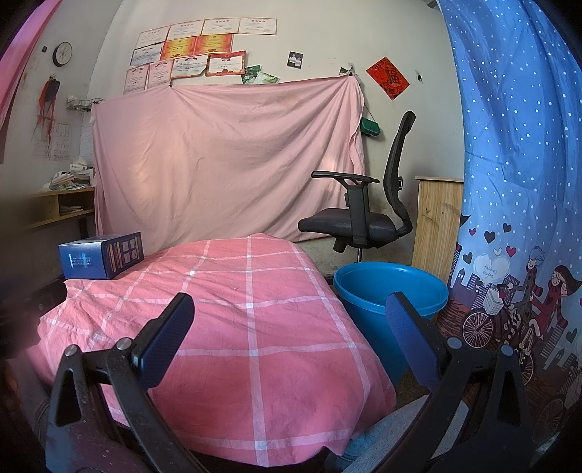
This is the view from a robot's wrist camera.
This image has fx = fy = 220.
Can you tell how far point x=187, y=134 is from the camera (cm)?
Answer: Approx. 122.6 cm
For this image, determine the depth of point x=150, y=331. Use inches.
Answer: Approx. 2.7 in
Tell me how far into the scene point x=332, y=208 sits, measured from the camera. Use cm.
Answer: Approx. 133.5 cm
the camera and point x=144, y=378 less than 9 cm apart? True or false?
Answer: True
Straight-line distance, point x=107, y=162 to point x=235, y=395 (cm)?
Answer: Approx. 162.1 cm
